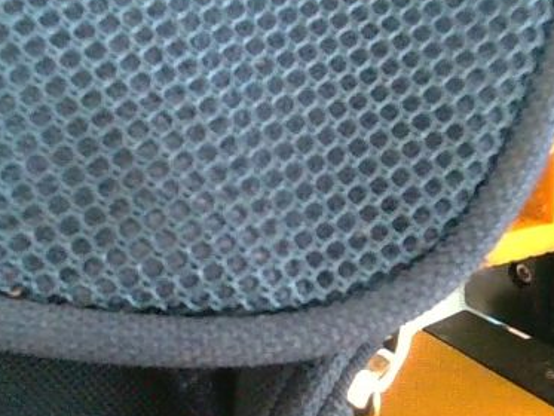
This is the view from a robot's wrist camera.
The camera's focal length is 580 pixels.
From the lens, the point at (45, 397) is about 97 mm away.
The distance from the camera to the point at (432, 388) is 120 mm.
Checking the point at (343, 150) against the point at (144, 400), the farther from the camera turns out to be the point at (144, 400).
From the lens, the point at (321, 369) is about 62 mm away.
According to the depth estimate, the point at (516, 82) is 58 mm from the camera.
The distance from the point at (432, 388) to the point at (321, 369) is 67 mm.
